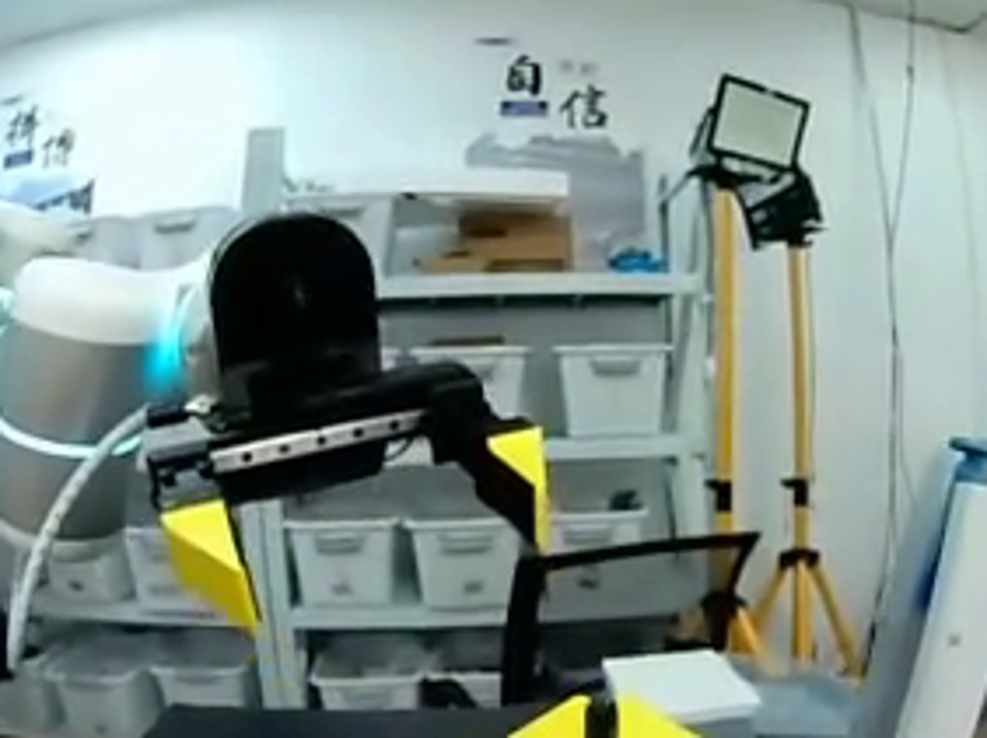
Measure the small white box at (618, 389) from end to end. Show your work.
Physical size ≈ 25.8 cm
Opposite edges: (565, 389), (666, 389)
Size in pixels = 666 - 565 = 101 px
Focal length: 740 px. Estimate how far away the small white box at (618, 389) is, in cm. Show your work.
Depth = focal length × physical size / size in pixels = 740 × 25.8 / 101 = 189.0 cm
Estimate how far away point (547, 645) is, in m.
1.13
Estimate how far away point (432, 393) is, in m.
0.28
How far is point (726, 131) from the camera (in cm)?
165.4
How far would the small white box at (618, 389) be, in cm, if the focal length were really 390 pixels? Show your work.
Depth = focal length × physical size / size in pixels = 390 × 25.8 / 101 = 99.6 cm
